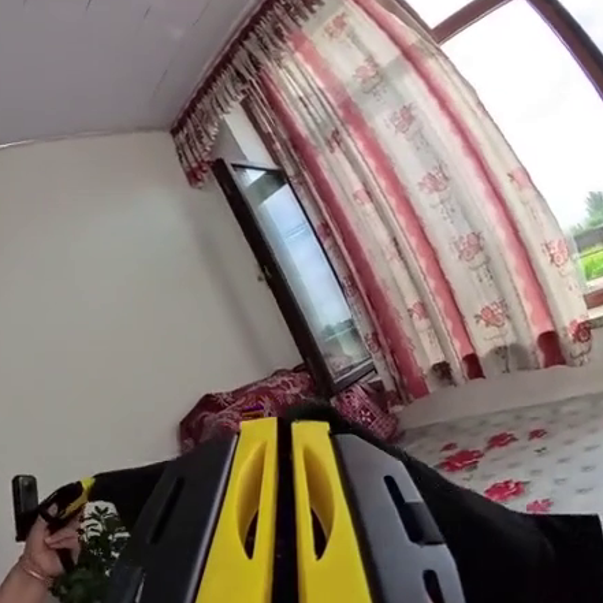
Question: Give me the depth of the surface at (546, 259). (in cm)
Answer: 180.7 centimetres

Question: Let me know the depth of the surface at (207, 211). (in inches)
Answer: 125.4 inches

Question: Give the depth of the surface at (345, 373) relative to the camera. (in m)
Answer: 2.546 metres

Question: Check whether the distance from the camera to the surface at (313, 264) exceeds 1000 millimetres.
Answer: Yes

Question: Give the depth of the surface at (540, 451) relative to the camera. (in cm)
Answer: 161.6 centimetres

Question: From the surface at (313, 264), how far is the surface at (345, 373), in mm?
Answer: 843 millimetres

